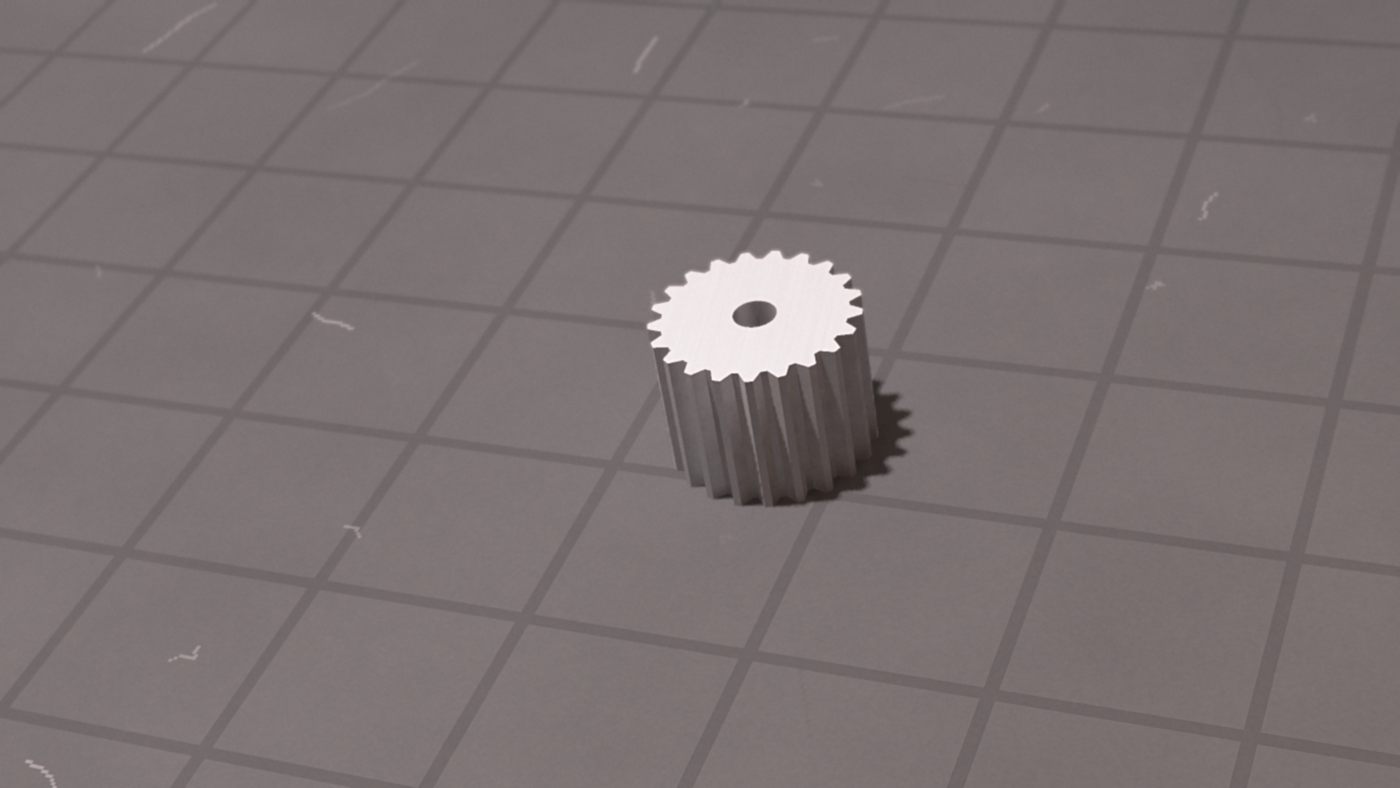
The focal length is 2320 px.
estimated depth of the point at [847, 440] (inches): 12.1
dist the gear at [764, 377] to the point at [1376, 407] (inches): 3.2
camera depth of the gear at [764, 377] (inches): 11.7
closer: the point at [724, 256] or the point at [786, 467]: point at [786, 467]
estimated depth of the point at [1376, 407] (inches): 12.1
